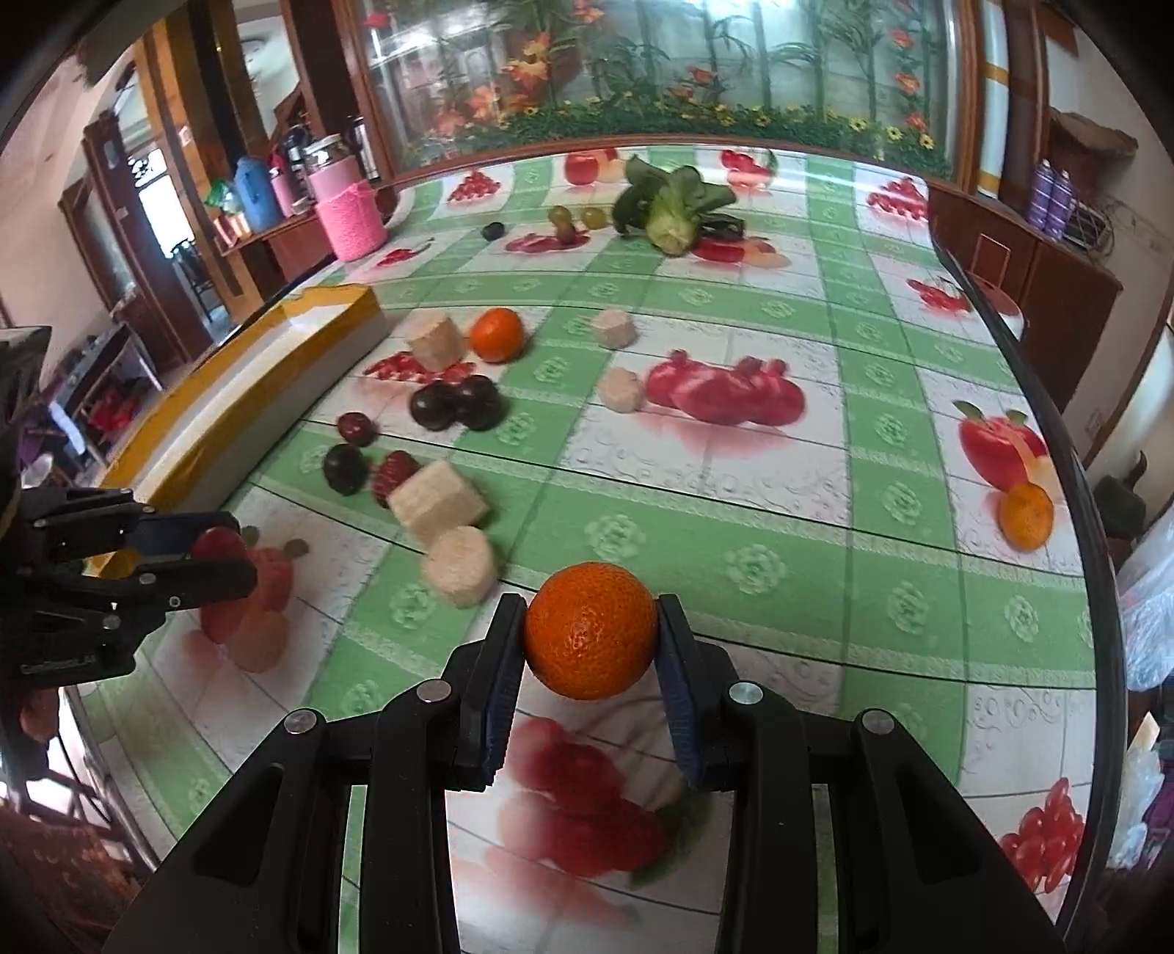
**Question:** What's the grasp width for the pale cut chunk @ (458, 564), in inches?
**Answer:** ~1.1 in

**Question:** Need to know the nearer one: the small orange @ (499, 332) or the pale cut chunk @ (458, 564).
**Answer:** the pale cut chunk

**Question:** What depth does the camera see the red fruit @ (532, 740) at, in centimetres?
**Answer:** ~13.3 cm

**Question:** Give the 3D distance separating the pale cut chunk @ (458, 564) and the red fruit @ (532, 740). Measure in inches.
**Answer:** ~2.8 in

